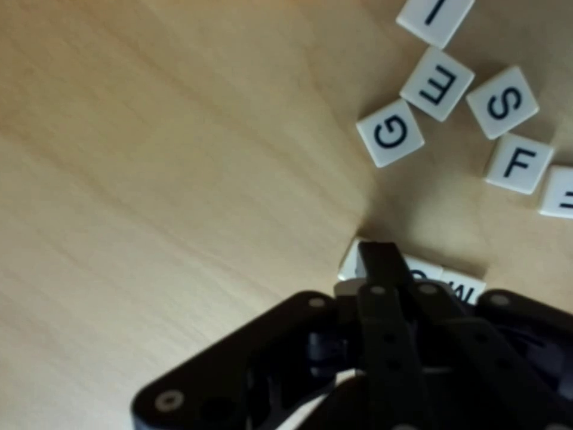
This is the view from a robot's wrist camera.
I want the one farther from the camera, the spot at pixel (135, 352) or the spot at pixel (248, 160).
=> spot at pixel (135, 352)
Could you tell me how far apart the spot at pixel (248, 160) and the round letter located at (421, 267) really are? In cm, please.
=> 7.9
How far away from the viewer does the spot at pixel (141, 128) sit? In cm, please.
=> 15.9
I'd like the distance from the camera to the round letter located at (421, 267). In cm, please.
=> 17.1
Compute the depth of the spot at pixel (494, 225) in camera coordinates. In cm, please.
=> 16.6
